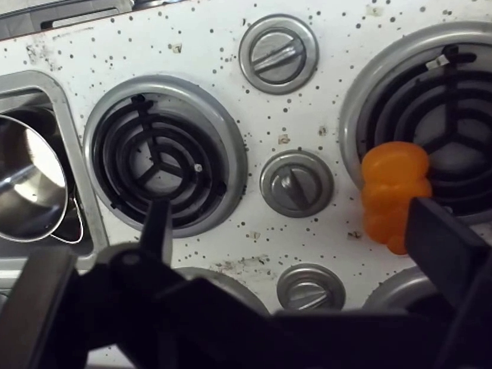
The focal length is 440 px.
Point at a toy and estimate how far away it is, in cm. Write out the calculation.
Location: (395, 196)
Opposite edges: (397, 141), (397, 254)
Size in the image = 254 - 141 = 113 px
Real size ≈ 7.7 cm
Distance = focal length * real size / size in the image = 440 * 7.7 / 113 = 30.0 cm
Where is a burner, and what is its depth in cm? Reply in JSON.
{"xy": [467, 123], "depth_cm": 28.8}
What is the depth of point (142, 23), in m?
0.337
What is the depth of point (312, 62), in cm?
30.8
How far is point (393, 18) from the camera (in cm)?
29.0
